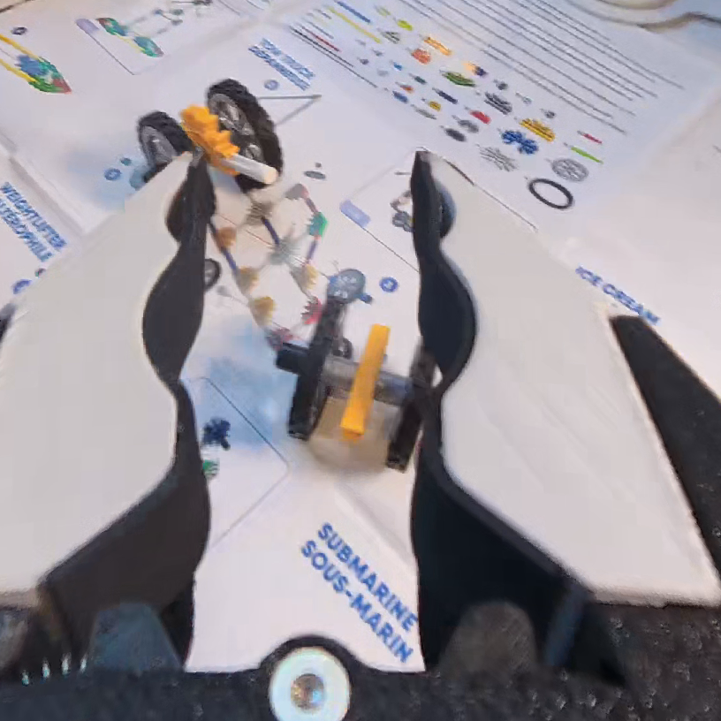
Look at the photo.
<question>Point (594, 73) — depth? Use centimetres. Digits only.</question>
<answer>34.0</answer>
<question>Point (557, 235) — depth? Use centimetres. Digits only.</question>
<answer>28.9</answer>
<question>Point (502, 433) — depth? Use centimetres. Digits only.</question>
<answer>8.0</answer>
